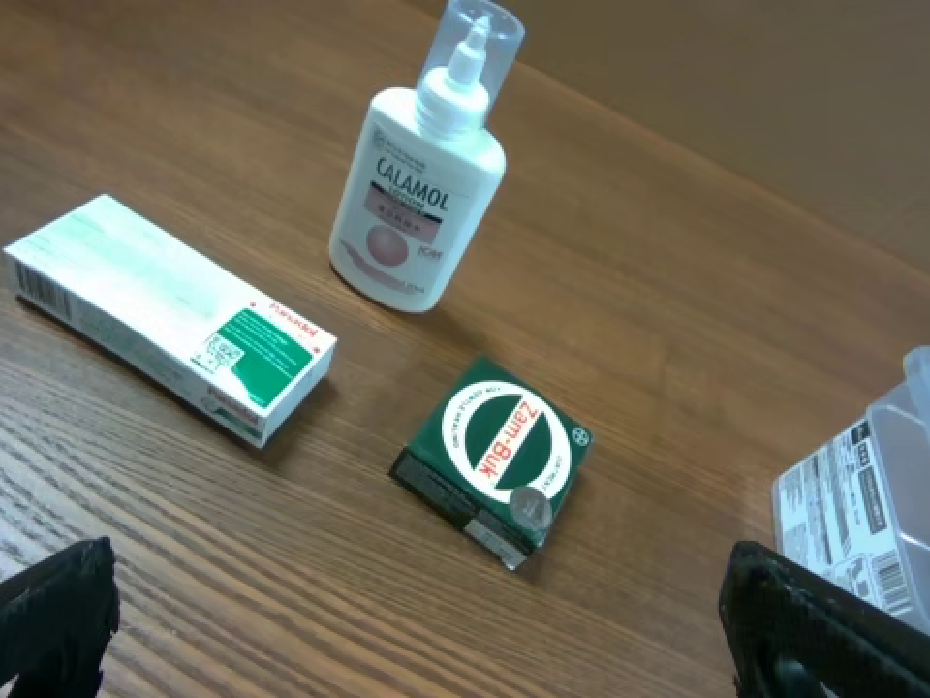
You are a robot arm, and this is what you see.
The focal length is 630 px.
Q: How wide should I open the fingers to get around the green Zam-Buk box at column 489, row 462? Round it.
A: Something like 6 centimetres.
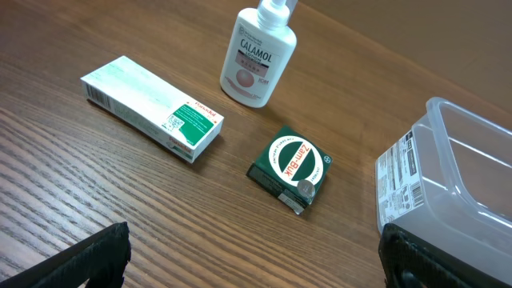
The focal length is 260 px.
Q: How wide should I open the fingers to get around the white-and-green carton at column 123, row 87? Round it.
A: Something like 5 centimetres.
